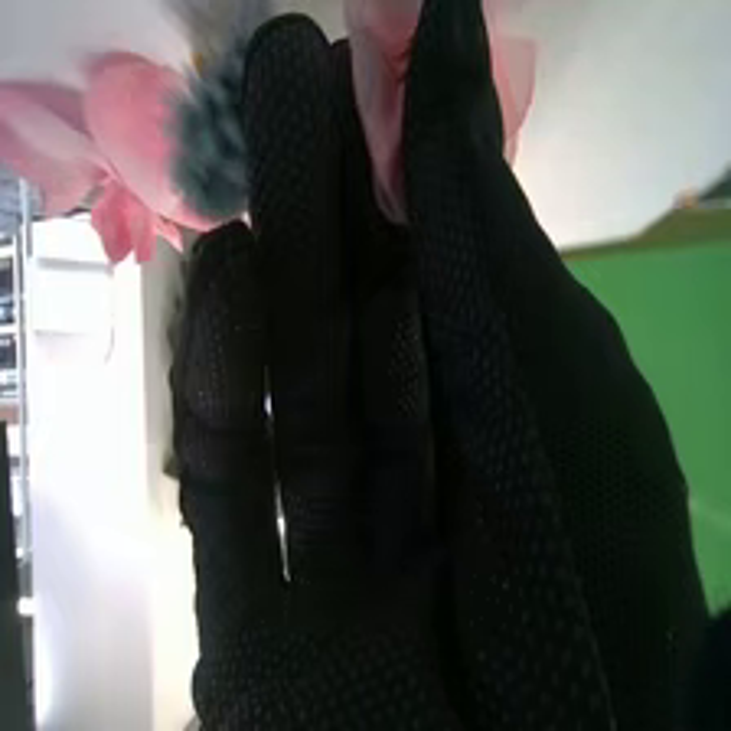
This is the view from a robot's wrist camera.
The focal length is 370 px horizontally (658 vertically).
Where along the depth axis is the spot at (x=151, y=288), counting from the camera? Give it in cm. Around 261.9 cm.
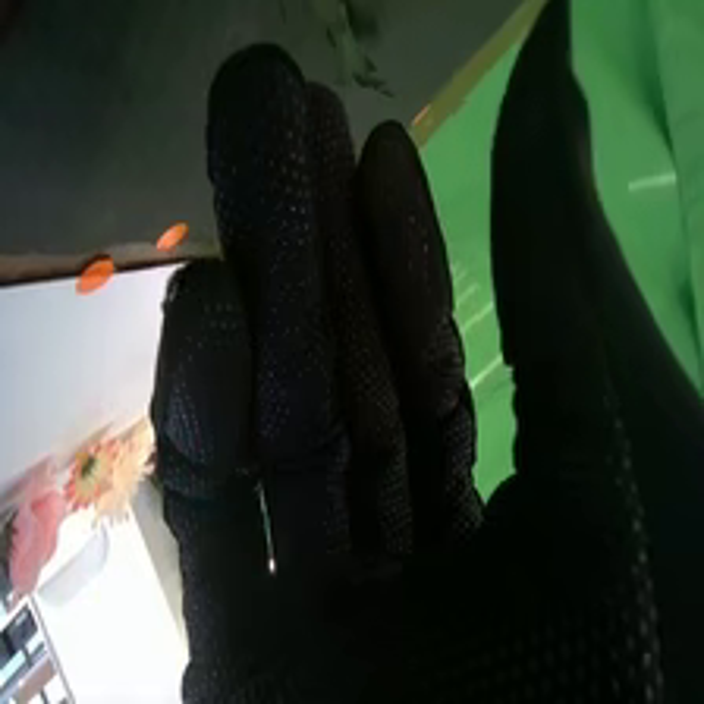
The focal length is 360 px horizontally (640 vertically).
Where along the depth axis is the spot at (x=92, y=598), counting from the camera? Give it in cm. Around 271.0 cm.
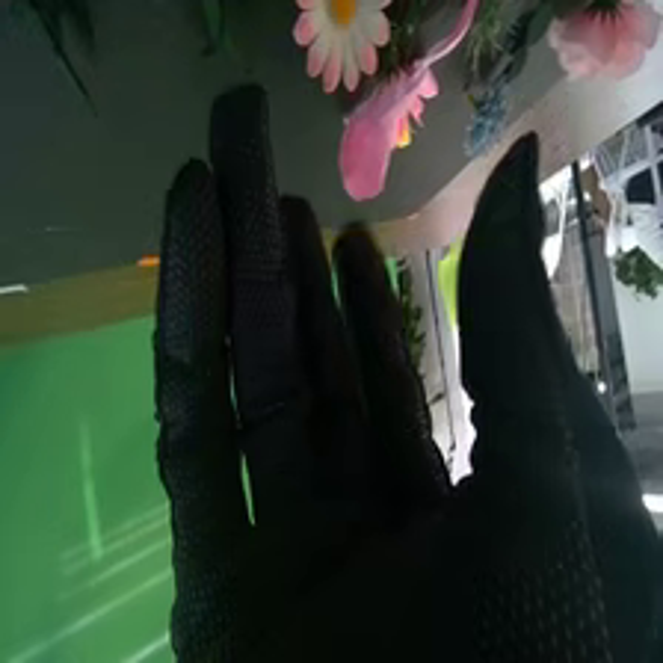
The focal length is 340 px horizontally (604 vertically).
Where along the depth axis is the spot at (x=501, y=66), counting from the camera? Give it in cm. Around 22.7 cm.
